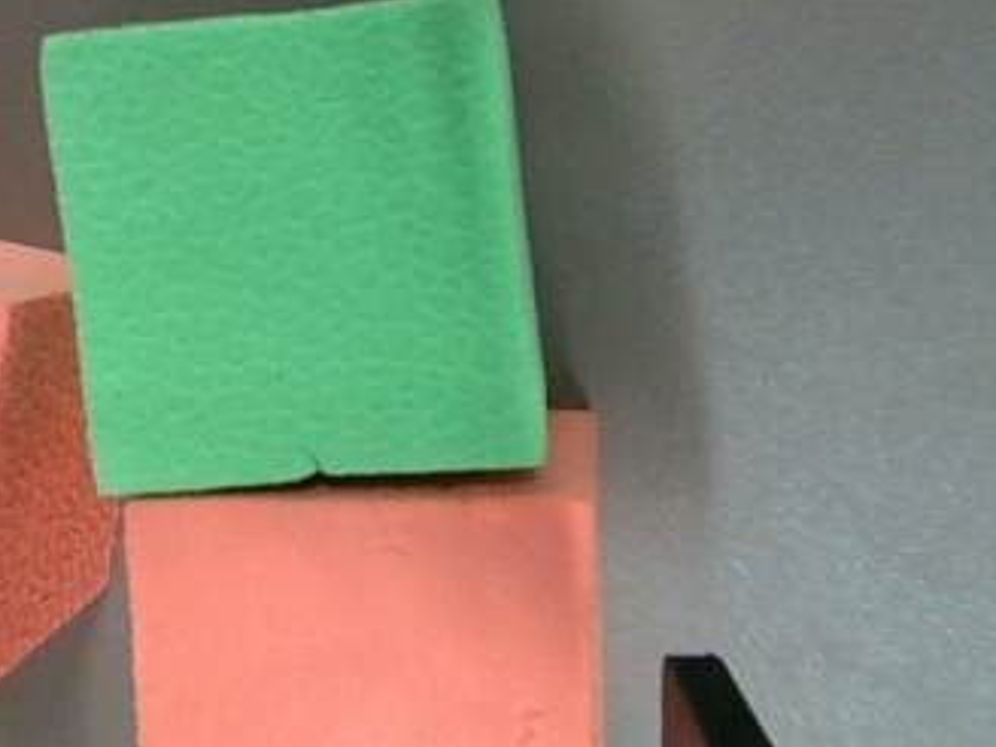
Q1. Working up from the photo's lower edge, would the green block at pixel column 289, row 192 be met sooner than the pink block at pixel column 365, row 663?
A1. no

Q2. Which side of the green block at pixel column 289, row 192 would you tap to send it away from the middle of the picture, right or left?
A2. right

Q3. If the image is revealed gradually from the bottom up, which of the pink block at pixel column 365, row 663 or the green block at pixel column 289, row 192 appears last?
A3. the green block

